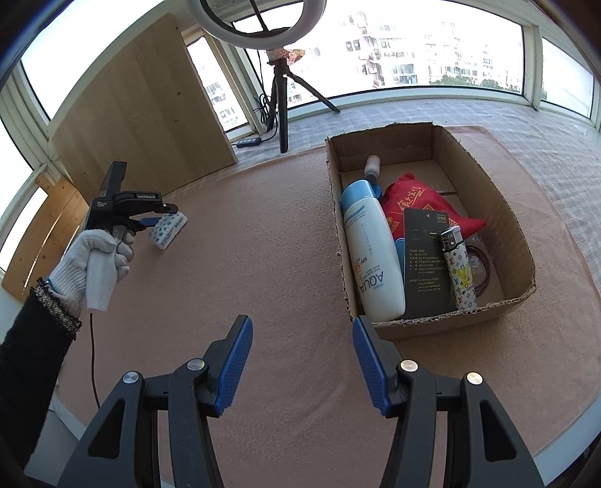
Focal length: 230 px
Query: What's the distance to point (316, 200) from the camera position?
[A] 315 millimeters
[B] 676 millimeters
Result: A
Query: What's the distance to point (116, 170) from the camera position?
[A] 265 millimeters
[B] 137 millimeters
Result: A
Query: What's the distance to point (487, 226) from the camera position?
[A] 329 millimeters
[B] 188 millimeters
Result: B
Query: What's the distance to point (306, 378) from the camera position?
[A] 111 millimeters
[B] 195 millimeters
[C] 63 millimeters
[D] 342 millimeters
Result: B
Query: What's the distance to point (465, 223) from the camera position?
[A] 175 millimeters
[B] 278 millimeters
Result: A
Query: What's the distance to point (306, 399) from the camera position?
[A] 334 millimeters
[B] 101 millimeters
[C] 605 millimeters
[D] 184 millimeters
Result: D
